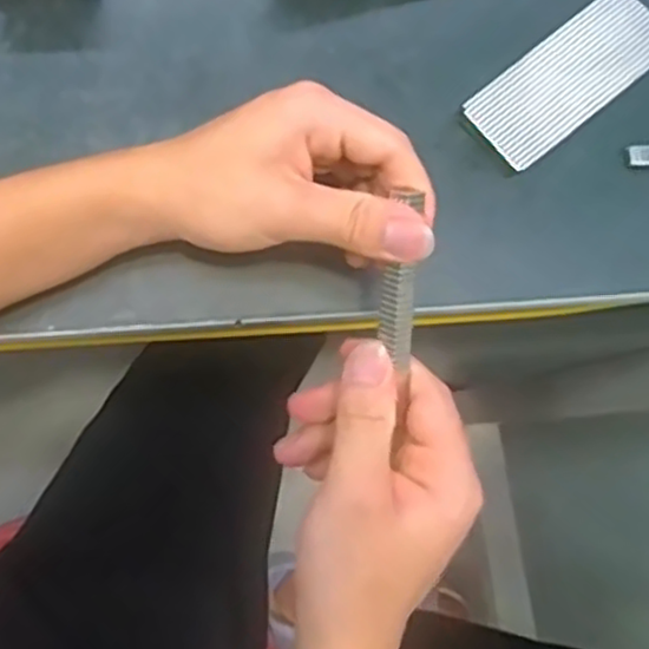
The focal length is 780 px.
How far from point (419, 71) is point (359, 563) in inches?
9.09

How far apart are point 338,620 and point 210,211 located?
6.30 inches

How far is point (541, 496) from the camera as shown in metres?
1.115

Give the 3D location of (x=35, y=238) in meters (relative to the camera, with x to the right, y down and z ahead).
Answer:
(-0.115, -0.033, 0.299)

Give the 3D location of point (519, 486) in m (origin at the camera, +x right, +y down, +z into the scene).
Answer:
(0.249, 0.206, 1.128)

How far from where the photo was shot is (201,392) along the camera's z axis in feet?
1.641

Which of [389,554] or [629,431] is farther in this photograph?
[629,431]

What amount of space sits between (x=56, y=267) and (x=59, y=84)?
106 mm

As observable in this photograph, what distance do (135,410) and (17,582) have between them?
4.83 inches

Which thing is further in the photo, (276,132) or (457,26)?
(457,26)

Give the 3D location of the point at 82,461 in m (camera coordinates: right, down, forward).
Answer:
(-0.165, 0.092, 0.533)

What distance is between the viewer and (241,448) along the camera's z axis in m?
0.495

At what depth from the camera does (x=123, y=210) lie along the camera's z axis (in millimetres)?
305

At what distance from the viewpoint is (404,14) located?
0.398m

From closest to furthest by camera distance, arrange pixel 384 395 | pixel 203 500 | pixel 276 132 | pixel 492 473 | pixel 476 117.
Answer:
pixel 276 132, pixel 384 395, pixel 476 117, pixel 203 500, pixel 492 473

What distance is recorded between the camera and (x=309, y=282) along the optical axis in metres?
0.366

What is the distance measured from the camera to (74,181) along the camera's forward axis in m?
0.299

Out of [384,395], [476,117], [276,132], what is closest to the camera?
[276,132]

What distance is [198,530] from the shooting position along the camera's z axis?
48.4cm

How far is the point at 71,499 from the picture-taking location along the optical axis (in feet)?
1.662

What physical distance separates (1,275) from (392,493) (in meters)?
0.176

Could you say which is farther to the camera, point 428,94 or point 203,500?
point 203,500

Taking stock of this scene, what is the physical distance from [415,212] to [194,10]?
0.550 ft
